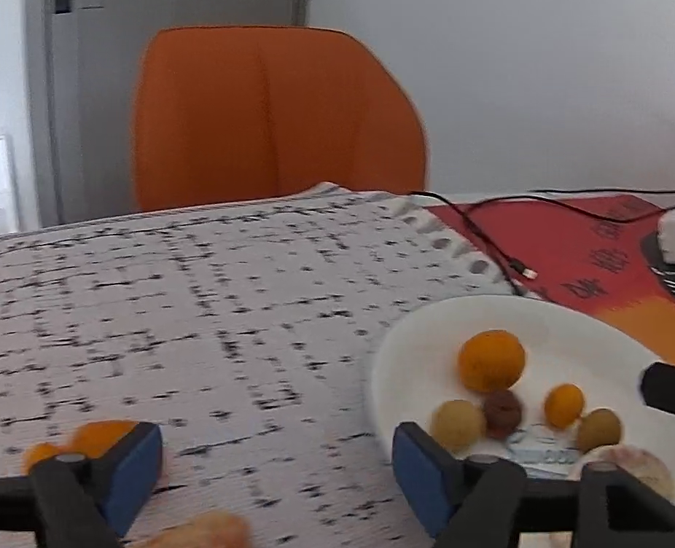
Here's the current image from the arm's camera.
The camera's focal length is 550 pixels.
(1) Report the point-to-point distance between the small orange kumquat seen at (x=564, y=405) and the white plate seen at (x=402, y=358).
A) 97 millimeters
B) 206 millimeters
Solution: A) 97 millimeters
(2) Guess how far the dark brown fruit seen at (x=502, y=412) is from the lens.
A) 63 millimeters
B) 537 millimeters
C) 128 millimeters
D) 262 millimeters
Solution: D) 262 millimeters
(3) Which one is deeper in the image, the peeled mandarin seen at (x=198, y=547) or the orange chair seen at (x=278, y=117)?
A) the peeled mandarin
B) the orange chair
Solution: B) the orange chair
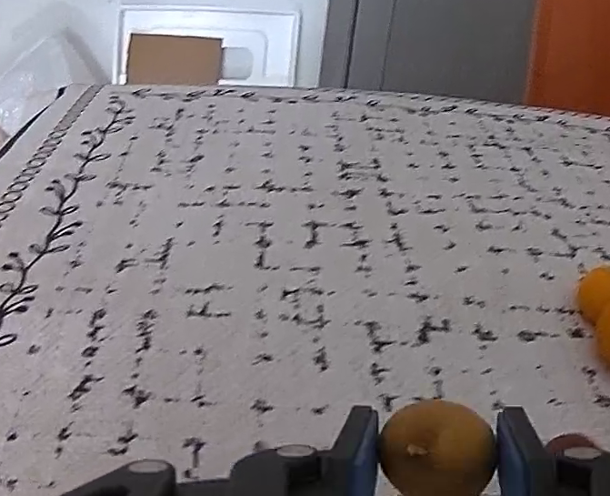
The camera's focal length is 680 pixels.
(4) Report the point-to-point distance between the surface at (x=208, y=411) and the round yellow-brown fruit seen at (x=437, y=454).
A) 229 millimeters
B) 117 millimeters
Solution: B) 117 millimeters
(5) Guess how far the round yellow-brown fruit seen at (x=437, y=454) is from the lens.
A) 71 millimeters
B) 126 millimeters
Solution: B) 126 millimeters
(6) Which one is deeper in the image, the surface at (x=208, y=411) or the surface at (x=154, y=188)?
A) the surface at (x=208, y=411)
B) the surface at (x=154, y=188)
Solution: B) the surface at (x=154, y=188)
